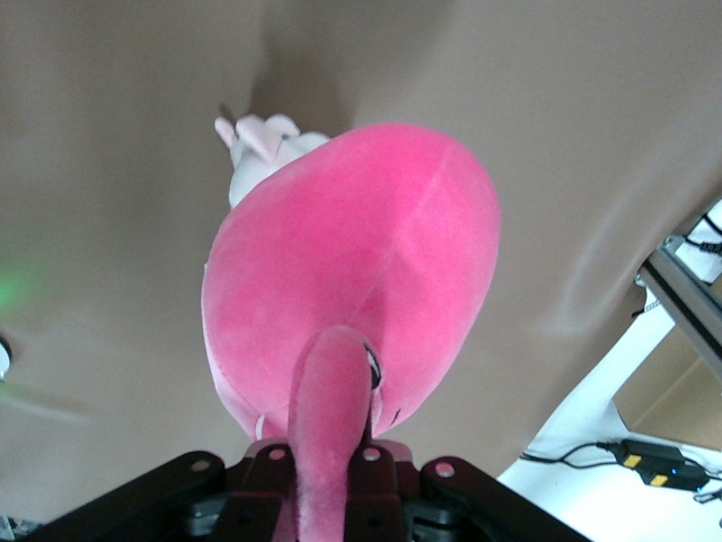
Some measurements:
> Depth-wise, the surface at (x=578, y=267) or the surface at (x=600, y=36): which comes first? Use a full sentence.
Looking at the surface at (x=578, y=267) and the surface at (x=600, y=36), what sits nearer the lens is the surface at (x=600, y=36).
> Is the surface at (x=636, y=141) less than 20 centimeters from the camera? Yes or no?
no
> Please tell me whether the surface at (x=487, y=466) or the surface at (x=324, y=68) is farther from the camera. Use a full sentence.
Of the surface at (x=487, y=466) and the surface at (x=324, y=68), the one sitting further away is the surface at (x=487, y=466).
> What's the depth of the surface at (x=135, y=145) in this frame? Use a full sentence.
The surface at (x=135, y=145) has a depth from the camera of 53.9 centimeters.
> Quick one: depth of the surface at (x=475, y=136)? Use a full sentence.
The surface at (x=475, y=136) has a depth from the camera of 50.1 centimeters.
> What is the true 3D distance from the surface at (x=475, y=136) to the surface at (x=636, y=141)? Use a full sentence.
Measured in 3D, the distance from the surface at (x=475, y=136) to the surface at (x=636, y=141) is 18.1 centimeters.
